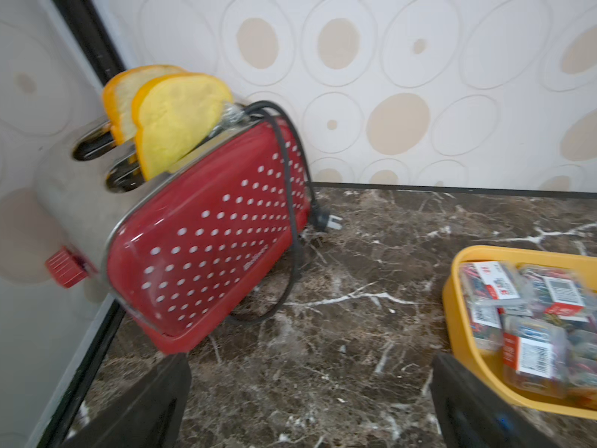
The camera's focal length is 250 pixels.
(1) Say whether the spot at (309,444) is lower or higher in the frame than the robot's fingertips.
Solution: lower
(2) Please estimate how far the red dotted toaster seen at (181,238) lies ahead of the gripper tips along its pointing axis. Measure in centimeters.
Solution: 12.3
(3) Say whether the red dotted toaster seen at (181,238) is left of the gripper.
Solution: yes
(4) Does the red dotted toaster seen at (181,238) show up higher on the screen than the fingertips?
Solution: yes
